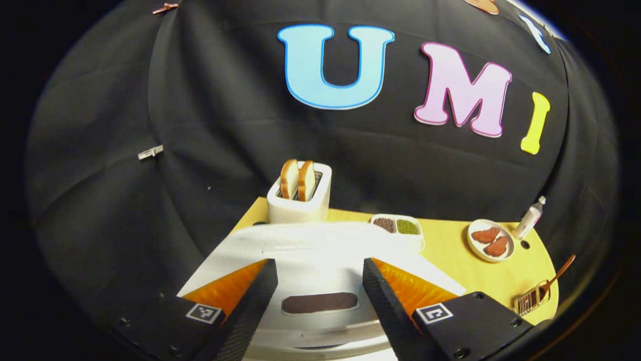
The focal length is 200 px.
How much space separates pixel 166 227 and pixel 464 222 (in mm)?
1155

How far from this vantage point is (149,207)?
1.785 feet

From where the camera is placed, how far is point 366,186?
645mm

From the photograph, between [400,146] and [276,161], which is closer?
[400,146]

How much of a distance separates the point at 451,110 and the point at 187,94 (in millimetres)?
865

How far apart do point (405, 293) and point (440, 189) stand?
0.63 metres

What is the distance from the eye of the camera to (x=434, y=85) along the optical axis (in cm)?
44.0

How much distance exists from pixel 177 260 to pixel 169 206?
0.995 feet

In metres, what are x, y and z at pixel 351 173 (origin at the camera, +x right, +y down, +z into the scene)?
(0.098, -0.025, 0.631)

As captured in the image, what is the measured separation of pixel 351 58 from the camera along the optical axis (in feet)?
1.47

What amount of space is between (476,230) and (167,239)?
1.19 m

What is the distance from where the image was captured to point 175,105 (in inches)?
20.51

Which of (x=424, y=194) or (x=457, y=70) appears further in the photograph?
(x=424, y=194)

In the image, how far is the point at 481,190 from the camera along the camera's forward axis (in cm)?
58.0

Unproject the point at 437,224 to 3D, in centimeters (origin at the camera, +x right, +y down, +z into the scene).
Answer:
(38.8, 16.6, 56.3)

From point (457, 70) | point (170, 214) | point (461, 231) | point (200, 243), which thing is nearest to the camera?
point (457, 70)

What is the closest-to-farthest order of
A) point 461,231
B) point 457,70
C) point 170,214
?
point 457,70, point 461,231, point 170,214

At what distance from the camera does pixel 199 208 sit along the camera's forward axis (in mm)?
722

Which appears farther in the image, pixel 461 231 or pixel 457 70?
pixel 461 231

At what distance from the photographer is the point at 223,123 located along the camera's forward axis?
1.896 feet

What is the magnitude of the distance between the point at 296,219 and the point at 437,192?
0.50 metres

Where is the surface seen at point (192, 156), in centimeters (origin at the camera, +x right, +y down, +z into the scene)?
(-47.3, -9.9, 62.1)

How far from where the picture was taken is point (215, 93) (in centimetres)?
52.2
